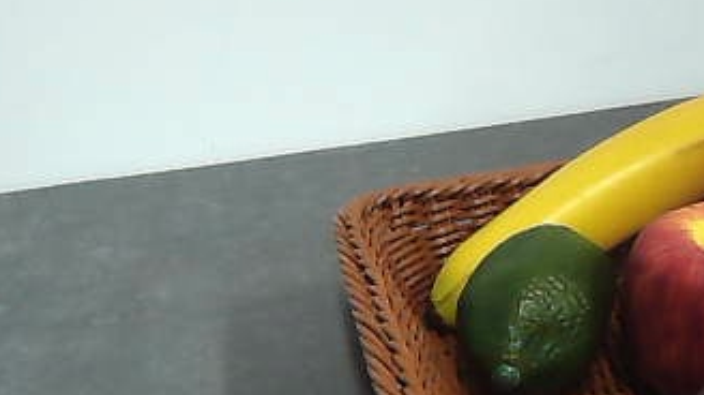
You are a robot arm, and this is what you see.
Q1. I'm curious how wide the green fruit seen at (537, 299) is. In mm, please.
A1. Around 52 millimeters.

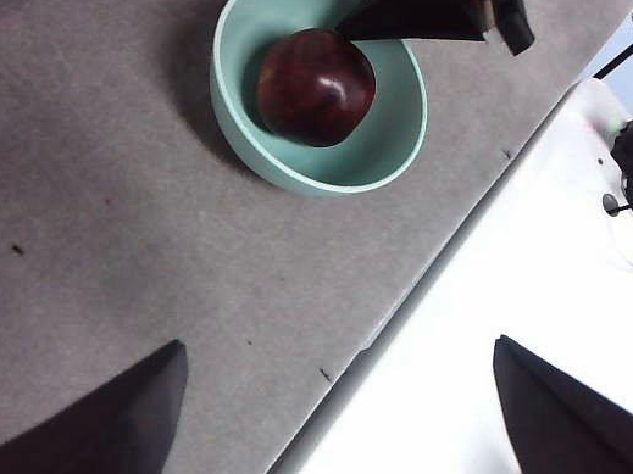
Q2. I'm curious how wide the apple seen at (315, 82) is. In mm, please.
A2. Around 59 millimeters.

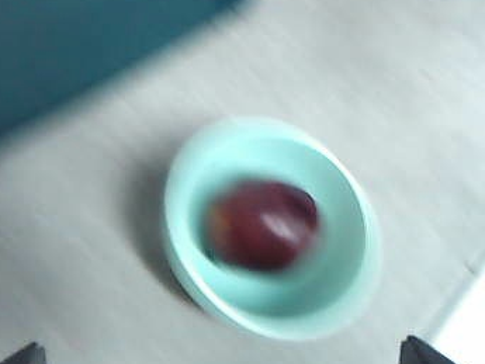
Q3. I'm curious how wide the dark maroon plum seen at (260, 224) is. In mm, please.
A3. Around 63 millimeters.

